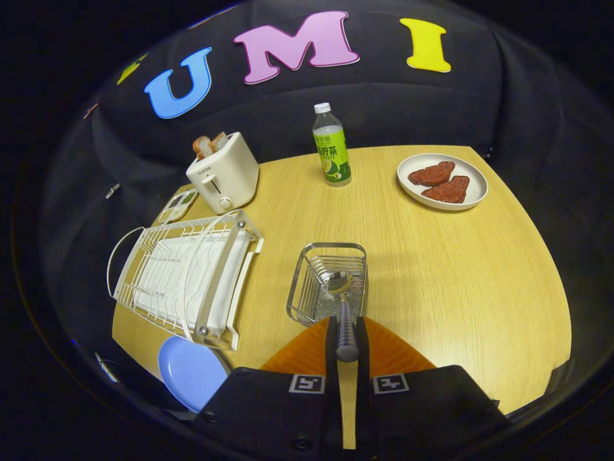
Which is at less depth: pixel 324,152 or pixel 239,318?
pixel 239,318
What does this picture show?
It shows a wide-angle view of a gripper holding a metal utensil above a wire basket on a wooden table set with kitchen items and food.
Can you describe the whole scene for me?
A light wooden table stands against dark cloth, with colourful letters reading "UMI" hung above it. On the table are a toaster with bread in it, a bottle with a green label, a white plate holding two reddish-brown pieces of food, a white dish rack, a wire basket and a blue plate. At the bottom, a gripper with orange fingers holds a metal utensil over the wire basket.
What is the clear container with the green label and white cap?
It is a plastic drink bottle.
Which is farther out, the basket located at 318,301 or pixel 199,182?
pixel 199,182
